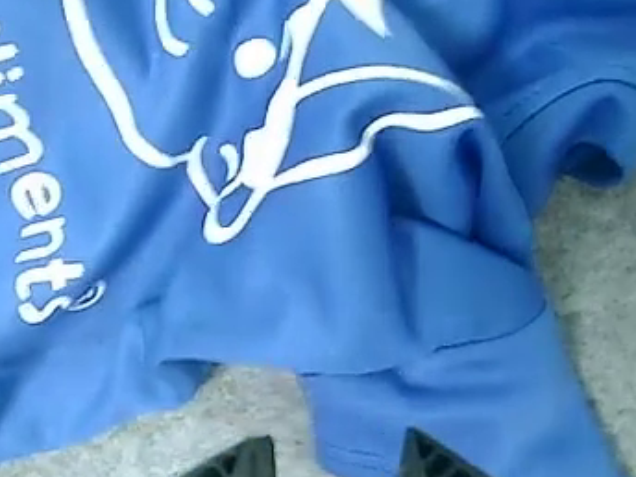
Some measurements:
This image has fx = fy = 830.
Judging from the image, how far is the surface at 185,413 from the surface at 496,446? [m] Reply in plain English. The vector from the surface at 185,413 to the surface at 496,446 has a length of 0.094 metres.
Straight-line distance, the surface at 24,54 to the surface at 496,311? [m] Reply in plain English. Straight-line distance, the surface at 24,54 to the surface at 496,311: 0.133 metres.
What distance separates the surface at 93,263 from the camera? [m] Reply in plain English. The surface at 93,263 lies at roughly 0.227 metres from the camera.
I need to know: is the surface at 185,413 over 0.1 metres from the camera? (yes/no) yes
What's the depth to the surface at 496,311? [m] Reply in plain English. From the viewpoint of this photo, the surface at 496,311 is 0.201 metres away.
